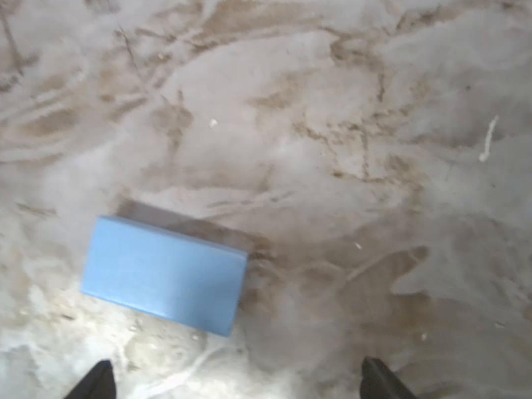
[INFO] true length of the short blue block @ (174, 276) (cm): 6
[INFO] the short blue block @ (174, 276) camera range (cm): 13
